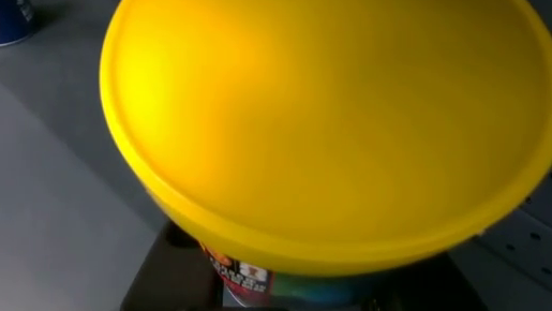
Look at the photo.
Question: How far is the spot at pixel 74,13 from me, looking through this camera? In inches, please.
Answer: 14.8 inches.

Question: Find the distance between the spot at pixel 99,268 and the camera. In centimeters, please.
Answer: 22.4 centimeters.

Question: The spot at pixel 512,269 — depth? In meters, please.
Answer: 0.257 meters.

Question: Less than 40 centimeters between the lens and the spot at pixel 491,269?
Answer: Yep.

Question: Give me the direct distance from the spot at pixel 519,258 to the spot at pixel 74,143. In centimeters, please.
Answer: 34.4 centimeters.

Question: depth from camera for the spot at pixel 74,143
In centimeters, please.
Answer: 27.9 centimeters.

